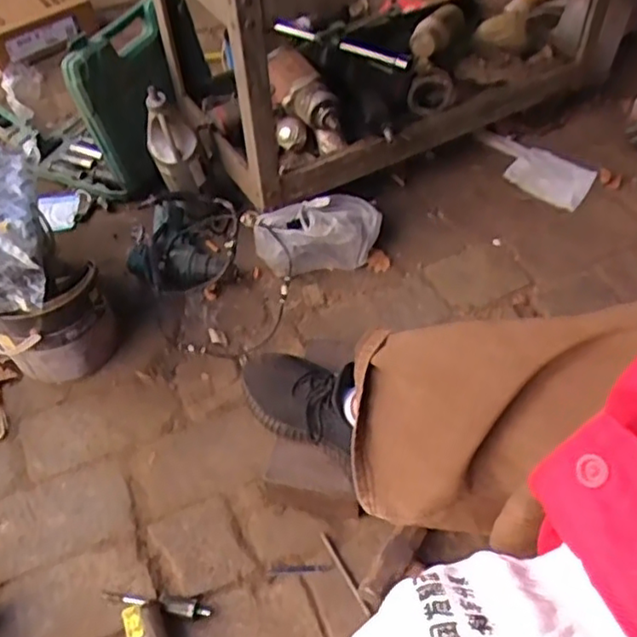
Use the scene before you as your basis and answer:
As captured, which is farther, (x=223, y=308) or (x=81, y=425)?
(x=223, y=308)

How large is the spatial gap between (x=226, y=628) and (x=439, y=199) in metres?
0.713

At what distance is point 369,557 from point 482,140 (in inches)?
30.57

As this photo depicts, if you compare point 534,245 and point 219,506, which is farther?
point 534,245

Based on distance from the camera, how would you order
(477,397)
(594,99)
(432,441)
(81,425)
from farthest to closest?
(594,99) → (81,425) → (432,441) → (477,397)

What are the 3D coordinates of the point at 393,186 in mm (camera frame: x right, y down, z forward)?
(122, -214, 1054)

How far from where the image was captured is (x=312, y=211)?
3.154ft

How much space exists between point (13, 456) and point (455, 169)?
819 millimetres

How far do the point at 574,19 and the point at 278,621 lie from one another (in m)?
1.139

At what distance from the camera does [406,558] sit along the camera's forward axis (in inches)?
28.31

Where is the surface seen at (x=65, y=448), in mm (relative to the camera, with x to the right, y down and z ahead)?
(-329, 169, 844)

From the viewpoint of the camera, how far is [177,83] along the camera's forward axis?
1.045 meters

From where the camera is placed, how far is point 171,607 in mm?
710

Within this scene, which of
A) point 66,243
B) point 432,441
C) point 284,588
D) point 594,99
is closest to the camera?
point 432,441

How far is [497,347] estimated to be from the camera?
46.5 cm

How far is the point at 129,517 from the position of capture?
787 millimetres

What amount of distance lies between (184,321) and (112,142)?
308 mm

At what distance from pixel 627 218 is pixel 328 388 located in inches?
27.93

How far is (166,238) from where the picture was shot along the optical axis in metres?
1.008

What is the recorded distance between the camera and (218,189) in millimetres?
1061

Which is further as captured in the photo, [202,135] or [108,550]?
[202,135]

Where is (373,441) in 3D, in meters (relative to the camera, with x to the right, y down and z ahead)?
(0.054, 0.120, 0.633)

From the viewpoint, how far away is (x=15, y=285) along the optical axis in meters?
0.735
